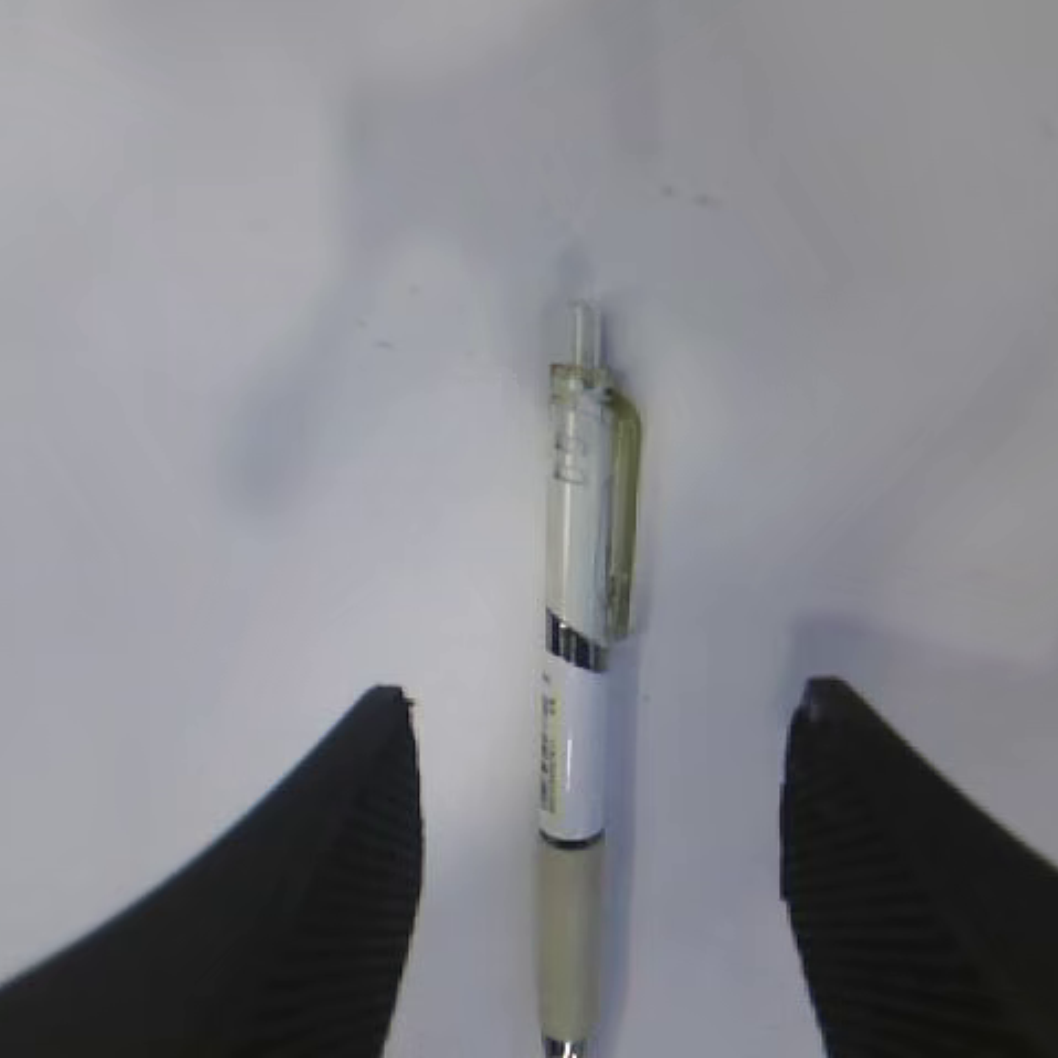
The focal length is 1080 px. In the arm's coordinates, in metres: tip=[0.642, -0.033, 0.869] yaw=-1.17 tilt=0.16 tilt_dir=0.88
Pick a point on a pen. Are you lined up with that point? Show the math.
Pen: at (593, 418)
Where the gripper would land: (616, 527)
Gap right in the picture ≈ -0.004 m
Gap up in the picture ≈ 0.019 m
Picture right, in the arm's axes = (cos(yaw), sin(yaw)) = (cos(-1.17), sin(-1.17)) = (0.390, -0.921)
Picture up, in the arm's axes = (-sin(yaw), cos(yaw)) = (0.921, 0.390)
Move = gap right × picture right + gap up × picture up = -0.004 × (0.390, -0.921) + 0.019 × (0.921, 0.390) = (0.016, 0.011) m
Goal = tip + move = (0.642, -0.033) + (0.016, 0.011) = (0.658, -0.022) m
Distance to move = √(0.016² + 0.011²) = 0.019 m
Lined up (within 0.02 m)? 0.019 < 0.02, so yes
